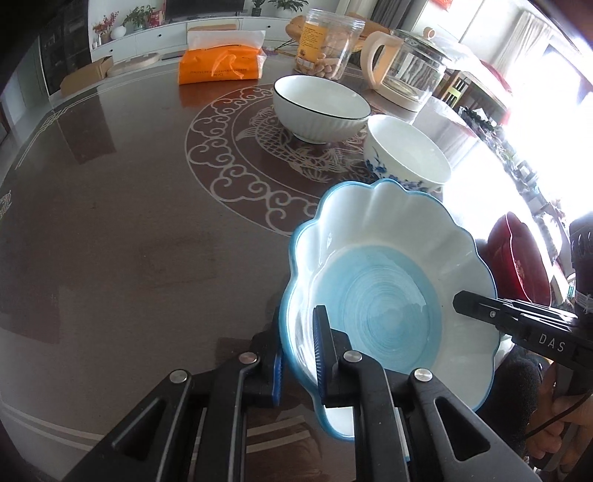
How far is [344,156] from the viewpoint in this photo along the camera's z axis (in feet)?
0.83

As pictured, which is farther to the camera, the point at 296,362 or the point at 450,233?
the point at 450,233

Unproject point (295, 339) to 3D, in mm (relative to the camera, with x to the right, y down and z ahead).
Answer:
(-2, 34, 89)

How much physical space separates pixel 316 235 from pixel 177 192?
0.14m

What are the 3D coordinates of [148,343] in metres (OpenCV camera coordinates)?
(-0.109, 0.063, 0.128)

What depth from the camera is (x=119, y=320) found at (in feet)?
0.42

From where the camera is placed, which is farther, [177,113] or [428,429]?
[177,113]

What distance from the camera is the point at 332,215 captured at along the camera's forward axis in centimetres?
13.4

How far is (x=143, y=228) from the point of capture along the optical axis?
0.16m

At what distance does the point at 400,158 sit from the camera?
24.4 cm

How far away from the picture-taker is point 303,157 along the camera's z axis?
0.779 ft

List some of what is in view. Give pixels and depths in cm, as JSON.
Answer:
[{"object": "scalloped blue bowl", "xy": [389, 297], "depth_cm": 15.8}, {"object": "table", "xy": [148, 223], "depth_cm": 16.5}]

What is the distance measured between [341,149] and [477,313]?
0.23 metres

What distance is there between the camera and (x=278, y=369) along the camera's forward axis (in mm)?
75

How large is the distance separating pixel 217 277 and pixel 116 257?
95 mm

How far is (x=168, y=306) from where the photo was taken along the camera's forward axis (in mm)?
143

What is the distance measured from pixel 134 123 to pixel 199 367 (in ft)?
1.03

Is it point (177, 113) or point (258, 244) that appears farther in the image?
point (177, 113)
